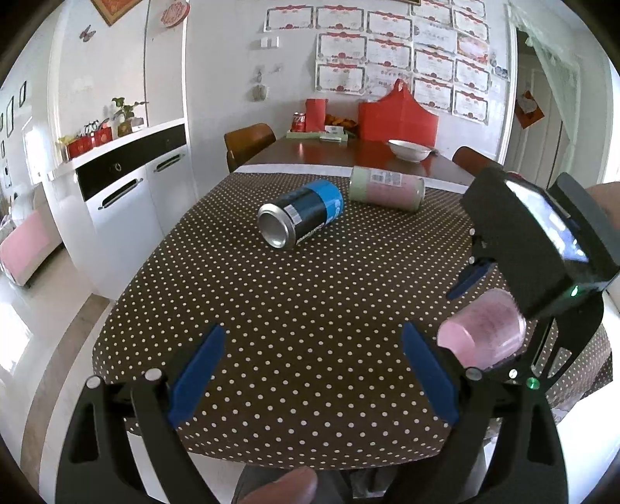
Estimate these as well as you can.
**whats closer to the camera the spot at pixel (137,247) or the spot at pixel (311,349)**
spot at pixel (311,349)

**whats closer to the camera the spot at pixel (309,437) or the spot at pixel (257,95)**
spot at pixel (309,437)

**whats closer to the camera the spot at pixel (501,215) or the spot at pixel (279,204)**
spot at pixel (501,215)

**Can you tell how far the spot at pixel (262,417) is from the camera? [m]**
0.148

